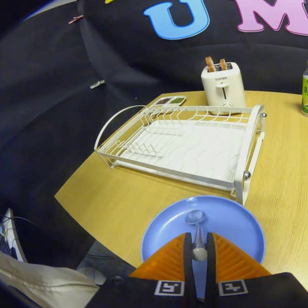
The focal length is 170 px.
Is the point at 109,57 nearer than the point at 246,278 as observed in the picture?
No

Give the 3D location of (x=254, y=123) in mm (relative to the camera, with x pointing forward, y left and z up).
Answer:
(231, -152, 58)

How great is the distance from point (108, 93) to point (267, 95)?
2.722ft

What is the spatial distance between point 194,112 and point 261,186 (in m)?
0.406

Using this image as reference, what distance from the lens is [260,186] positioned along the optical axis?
0.900ft

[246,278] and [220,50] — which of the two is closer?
[246,278]

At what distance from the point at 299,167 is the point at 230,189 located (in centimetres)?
16.4

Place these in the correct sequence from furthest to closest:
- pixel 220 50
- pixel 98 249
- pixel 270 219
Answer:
pixel 98 249
pixel 220 50
pixel 270 219

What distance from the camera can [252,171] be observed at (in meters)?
0.285

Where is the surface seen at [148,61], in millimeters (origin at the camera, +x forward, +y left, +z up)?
(806, 64, 560)

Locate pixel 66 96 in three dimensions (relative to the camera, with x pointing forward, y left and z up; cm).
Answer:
(78.9, 49.1, 34.9)

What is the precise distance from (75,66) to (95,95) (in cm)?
25.4

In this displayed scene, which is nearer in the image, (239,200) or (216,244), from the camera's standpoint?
(216,244)

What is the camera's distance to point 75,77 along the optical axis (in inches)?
31.36

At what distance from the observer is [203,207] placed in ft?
0.858

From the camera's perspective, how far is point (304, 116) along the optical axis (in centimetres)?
36.4

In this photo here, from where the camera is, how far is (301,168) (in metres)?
0.255

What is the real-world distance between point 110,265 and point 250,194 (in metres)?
1.249

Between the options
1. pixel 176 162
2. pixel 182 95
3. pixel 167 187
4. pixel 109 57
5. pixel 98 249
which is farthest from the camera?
pixel 98 249

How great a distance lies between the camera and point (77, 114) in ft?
2.789

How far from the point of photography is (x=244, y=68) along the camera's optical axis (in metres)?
0.595

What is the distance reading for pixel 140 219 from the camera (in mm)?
337

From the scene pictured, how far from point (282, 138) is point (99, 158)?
22.90 inches
